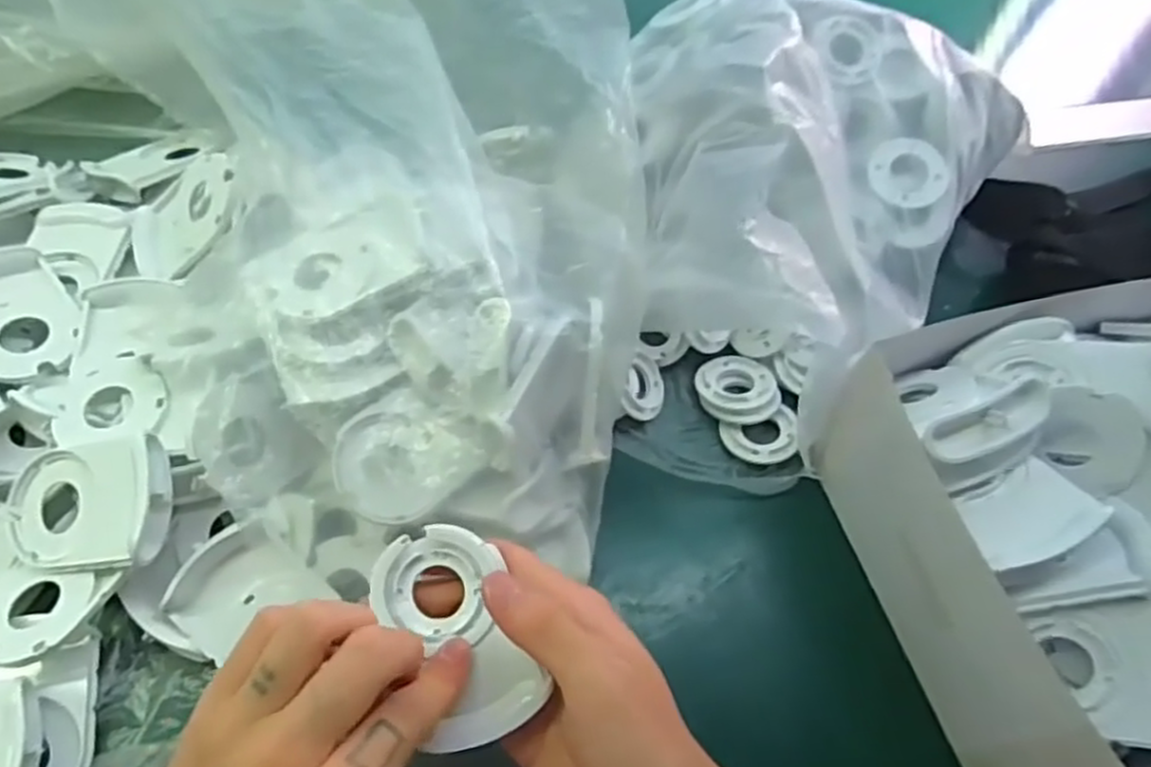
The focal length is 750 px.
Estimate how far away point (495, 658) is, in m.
0.285
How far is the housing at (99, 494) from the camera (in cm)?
34.0
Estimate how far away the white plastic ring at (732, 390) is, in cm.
42.5
